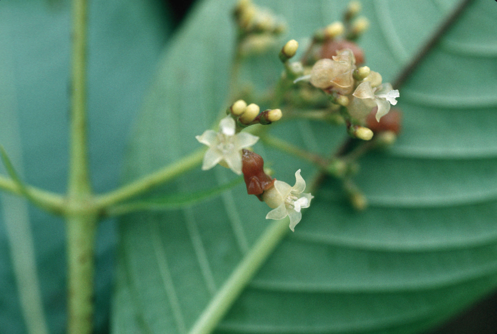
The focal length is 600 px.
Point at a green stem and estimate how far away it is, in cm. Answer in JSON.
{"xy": [151, 180], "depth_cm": 8.3}
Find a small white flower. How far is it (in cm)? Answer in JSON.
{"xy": [225, 146], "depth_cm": 6.3}
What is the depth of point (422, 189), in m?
0.093
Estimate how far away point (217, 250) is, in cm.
9.1
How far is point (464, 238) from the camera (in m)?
0.095
